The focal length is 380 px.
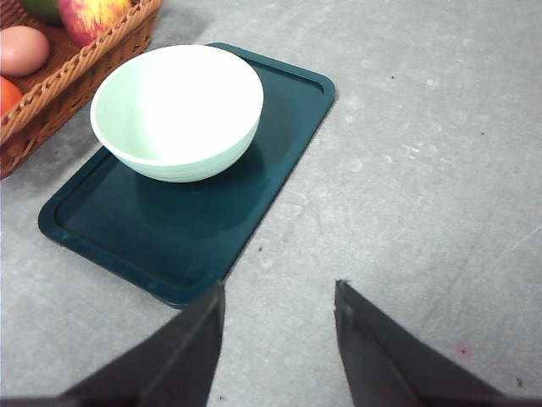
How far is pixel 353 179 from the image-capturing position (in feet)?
1.105

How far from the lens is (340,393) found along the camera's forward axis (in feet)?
0.810

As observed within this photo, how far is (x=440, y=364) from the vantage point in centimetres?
7.6

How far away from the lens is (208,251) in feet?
0.971

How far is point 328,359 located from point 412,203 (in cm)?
14.6

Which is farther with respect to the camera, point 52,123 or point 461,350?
point 52,123

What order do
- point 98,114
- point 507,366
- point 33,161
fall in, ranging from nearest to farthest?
point 507,366 → point 98,114 → point 33,161

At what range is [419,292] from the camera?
28.2 cm

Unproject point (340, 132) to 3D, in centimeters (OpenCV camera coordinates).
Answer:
(6.0, -6.7, 36.6)

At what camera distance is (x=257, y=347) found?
263 mm

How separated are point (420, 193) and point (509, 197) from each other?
0.074 m

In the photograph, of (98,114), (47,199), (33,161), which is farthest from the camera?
(33,161)

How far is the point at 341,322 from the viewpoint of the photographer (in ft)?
0.361

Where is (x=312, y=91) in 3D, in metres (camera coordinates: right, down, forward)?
(0.035, -0.113, 0.390)

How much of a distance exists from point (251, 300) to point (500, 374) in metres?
0.172

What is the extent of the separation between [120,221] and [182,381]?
0.253 m

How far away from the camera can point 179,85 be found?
347 mm

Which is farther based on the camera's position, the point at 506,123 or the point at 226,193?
the point at 506,123

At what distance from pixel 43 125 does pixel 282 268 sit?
25.3 cm

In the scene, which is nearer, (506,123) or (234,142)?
(234,142)

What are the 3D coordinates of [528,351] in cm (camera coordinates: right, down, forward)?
(16.9, 10.1, 25.9)

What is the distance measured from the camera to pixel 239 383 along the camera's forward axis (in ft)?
0.822

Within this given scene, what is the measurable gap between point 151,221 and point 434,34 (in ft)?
1.238
